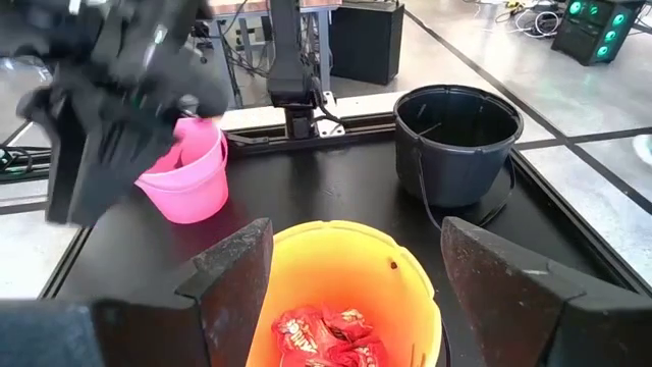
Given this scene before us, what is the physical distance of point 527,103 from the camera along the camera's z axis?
234.7 centimetres

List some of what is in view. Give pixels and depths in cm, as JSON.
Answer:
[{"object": "red packets", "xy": [326, 342], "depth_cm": 31.9}]

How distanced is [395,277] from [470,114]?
0.341m

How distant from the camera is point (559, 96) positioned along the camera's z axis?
240.8 cm

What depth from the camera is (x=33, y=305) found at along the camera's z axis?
0.036 meters

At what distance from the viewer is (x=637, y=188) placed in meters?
1.657

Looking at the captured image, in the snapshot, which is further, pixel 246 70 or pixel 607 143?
pixel 246 70

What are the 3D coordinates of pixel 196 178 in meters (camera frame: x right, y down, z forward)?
(-0.178, -0.002, 0.459)

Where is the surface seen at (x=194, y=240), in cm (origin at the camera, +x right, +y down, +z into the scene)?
(-19.7, 9.0, 49.8)

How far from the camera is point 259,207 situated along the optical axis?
21.35 inches

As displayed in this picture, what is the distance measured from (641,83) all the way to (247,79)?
3.024 m

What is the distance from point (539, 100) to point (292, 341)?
270.4 cm

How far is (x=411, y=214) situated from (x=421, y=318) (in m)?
0.248

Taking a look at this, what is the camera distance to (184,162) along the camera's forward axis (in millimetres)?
574

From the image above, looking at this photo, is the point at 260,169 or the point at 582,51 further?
the point at 582,51

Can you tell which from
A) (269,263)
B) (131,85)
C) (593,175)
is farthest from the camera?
(593,175)

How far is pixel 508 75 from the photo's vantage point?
8.872 feet

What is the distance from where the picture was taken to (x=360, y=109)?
740 millimetres
